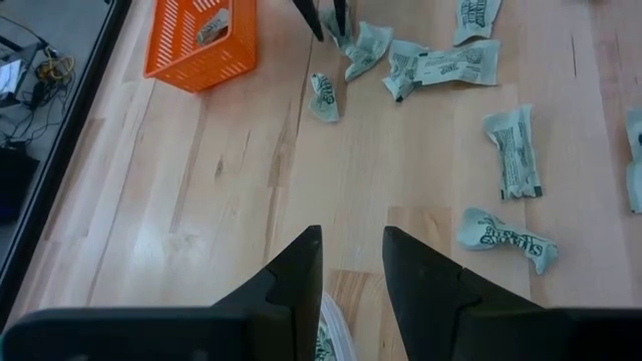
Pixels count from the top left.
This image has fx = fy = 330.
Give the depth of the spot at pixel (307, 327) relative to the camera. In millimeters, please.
73 mm
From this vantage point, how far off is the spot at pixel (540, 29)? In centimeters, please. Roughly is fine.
23 cm
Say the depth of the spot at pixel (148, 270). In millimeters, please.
315 mm
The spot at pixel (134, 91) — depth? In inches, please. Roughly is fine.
17 in
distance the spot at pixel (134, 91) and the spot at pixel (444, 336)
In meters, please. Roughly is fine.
0.49 m
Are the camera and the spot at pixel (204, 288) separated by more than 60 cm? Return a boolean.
false
